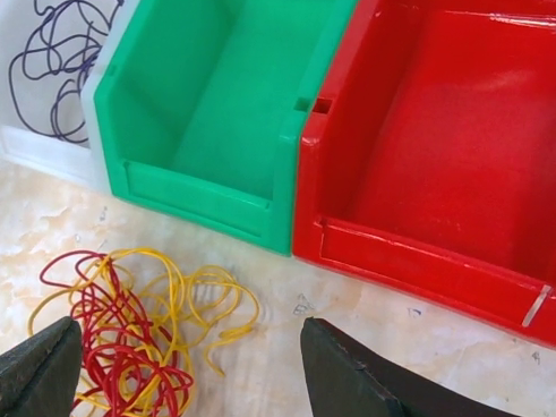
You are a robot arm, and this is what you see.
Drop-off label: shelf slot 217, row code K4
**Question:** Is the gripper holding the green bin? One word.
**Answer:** No

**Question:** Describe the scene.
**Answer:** Three open bins, white, green and red, sit side by side on a pale, mottled surface. The white one holds dark purplish strands, while the visible parts of the green and red ones look empty. A tangle of red and yellow strands lies in front of them, near the two dark gripper fingers.

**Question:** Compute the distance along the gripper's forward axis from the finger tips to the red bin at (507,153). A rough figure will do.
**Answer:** 119 mm

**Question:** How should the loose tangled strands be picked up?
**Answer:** Close the gripper around the thick middle of the pile and lift slowly so that trailing strands don't snag.

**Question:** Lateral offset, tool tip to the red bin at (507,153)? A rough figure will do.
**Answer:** right by 157 mm

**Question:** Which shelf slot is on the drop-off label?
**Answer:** Slot 217

